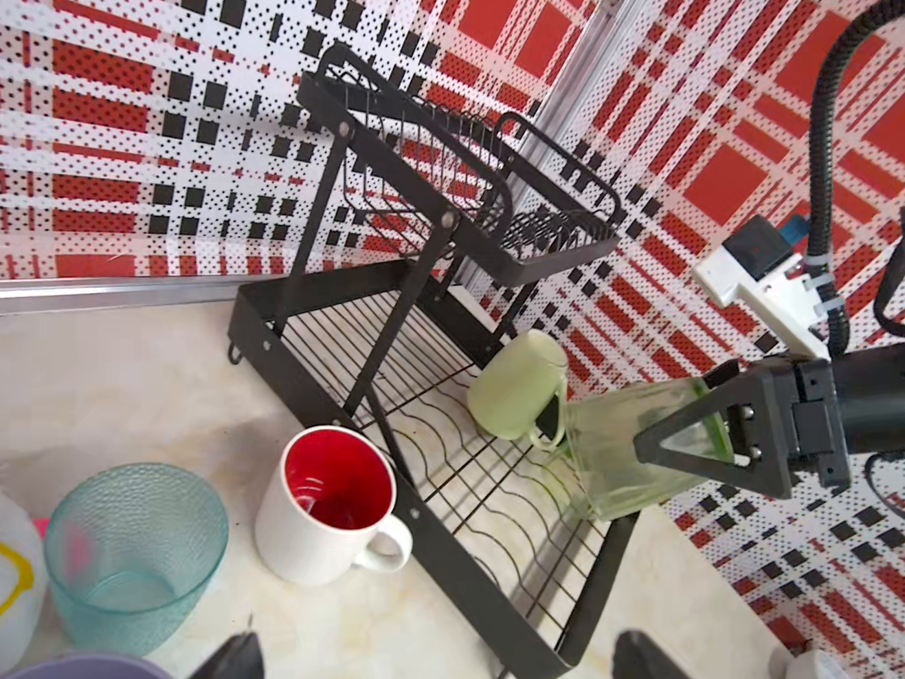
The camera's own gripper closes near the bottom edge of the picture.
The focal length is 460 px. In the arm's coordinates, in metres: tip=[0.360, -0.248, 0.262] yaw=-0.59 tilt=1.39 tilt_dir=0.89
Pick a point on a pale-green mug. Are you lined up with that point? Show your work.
Pale-green mug: at (518, 383)
Where the gripper would land if it went straight down: below the image
Offset right in the image ≈ 0.175 m
Offset up in the image ≈ 0.358 m
Image right, in the arm's axes = (cos(yaw), sin(yaw)) = (cos(-0.59), sin(-0.59)) = (0.831, -0.556)
Image up, in the arm's axes = (-sin(yaw), cos(yaw)) = (0.556, 0.831)
Move = offset right × image right + offset up × image up = 0.175 × (0.831, -0.556) + 0.358 × (0.556, 0.831) = (0.344, 0.200) m
Goal = tip + move = (0.360, -0.248) + (0.344, 0.200) = (0.704, -0.048) m
Distance to move = √(0.344² + 0.200²) = 0.398 m
Lined up (within 0.02 m)? 0.398 ≥ 0.02, so no
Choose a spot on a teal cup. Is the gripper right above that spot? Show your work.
Teal cup: at (135, 552)
Where the gripper would land if it went straight down: below the image
Offset right in the image ≈ -0.099 m
Offset up in the image ≈ 0.125 m
Image right, in the arm's axes = (cos(yaw), sin(yaw)) = (cos(-0.59), sin(-0.59)) = (0.831, -0.556)
Image up, in the arm's axes = (-sin(yaw), cos(yaw)) = (0.556, 0.831)
Move = offset right × image right + offset up × image up = -0.099 × (0.831, -0.556) + 0.125 × (0.556, 0.831) = (-0.013, 0.159) m
Goal = tip + move = (0.360, -0.248) + (-0.013, 0.159) = (0.347, -0.089) m
Distance to move = √((-0.013)² + 0.159²) = 0.160 m
Lined up (within 0.02 m)? 0.160 ≥ 0.02, so no
